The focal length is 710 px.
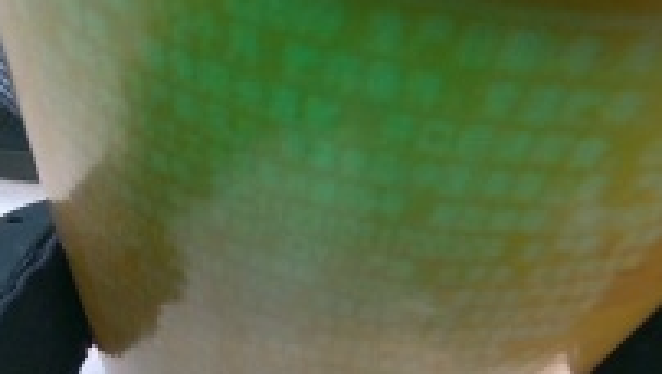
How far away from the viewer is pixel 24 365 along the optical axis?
0.074 m

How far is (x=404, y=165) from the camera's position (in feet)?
0.142

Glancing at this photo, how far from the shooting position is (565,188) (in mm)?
45

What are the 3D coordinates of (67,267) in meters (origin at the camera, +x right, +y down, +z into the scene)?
(-0.032, 0.010, 0.084)

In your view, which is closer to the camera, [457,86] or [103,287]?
[457,86]

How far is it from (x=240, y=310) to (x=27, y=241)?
0.122 ft

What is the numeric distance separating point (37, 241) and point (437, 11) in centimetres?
6.4

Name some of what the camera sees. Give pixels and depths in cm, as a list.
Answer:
- can (394,145): 4.2 cm

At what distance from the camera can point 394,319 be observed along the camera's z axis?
0.183ft

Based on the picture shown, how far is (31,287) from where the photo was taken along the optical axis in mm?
76

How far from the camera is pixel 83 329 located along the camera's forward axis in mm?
89

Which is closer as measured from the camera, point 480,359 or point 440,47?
point 440,47

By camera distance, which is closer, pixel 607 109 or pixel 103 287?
pixel 607 109

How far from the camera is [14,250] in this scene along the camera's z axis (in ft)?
0.260

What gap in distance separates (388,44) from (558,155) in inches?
0.51

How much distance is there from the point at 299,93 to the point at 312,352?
0.027 metres

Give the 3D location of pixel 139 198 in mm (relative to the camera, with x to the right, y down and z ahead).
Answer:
(-15, 1, 54)

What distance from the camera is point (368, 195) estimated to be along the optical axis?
0.149 ft
